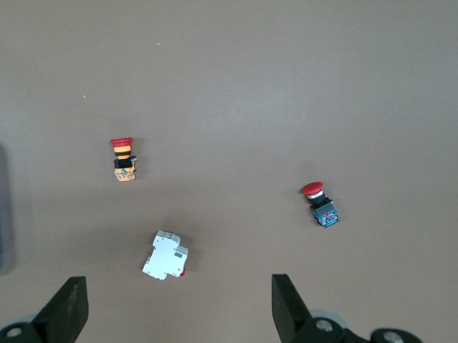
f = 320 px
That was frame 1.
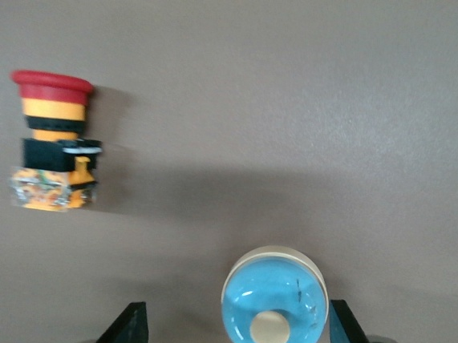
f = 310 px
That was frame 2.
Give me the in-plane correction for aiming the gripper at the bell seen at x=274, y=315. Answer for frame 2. 0.7 inches right; 0.0 inches down
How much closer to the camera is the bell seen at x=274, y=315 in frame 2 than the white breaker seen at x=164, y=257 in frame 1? 16.0 inches
